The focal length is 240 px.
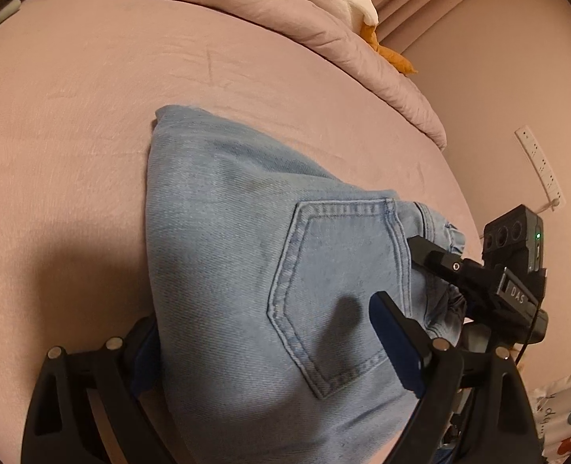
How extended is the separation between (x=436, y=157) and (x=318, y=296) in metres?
0.668

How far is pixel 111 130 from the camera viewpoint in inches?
4.07

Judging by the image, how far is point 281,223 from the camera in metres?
0.114

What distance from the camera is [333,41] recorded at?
1.145 ft

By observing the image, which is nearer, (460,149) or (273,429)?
(273,429)

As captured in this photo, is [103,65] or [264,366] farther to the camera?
[103,65]

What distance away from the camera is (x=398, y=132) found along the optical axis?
1.400 ft

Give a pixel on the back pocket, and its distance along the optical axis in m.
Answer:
(341, 290), 0.124 m

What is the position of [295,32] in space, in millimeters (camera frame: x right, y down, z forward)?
(19, -346, 317)

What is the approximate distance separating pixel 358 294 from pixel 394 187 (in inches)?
7.92

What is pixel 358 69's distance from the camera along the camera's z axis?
0.406 metres

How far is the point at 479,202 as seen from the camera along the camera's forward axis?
0.894 m

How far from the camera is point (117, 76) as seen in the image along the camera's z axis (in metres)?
0.116

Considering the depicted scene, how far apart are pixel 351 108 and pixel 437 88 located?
3.939 feet

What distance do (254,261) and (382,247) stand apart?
3.36 inches

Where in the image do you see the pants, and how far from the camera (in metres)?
[265,254], 0.105 metres

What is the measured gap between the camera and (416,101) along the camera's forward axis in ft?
1.787

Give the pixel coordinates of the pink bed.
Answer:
[64, 127]

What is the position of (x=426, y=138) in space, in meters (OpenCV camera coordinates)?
(0.433, -0.283, 0.619)

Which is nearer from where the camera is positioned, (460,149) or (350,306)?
(350,306)
